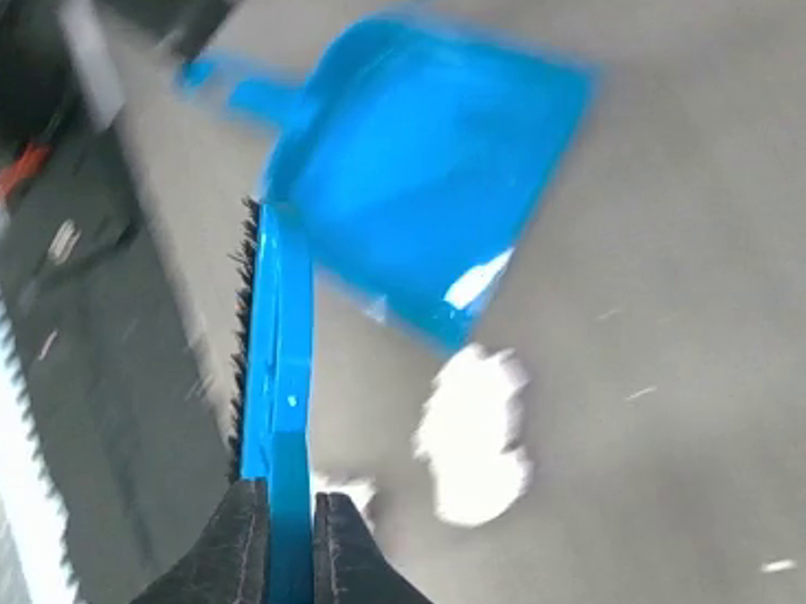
[request] Between the claim that the dustpan handle is further left than the glossy blue plastic dustpan and the claim that the glossy blue plastic dustpan is further left than the dustpan handle, which is correct, the first claim or the second claim?
[reply] the first claim
[request] To look directly at the dustpan handle, should a person sharing the camera's viewpoint turn right or left?
[reply] left
